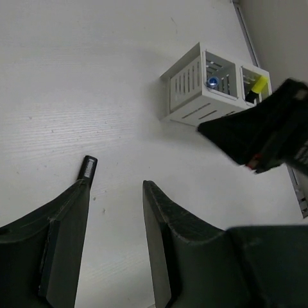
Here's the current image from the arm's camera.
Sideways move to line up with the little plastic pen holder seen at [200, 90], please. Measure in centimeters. Right: 13.6 centimeters.
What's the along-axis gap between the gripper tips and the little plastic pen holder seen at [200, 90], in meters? 0.277 meters.
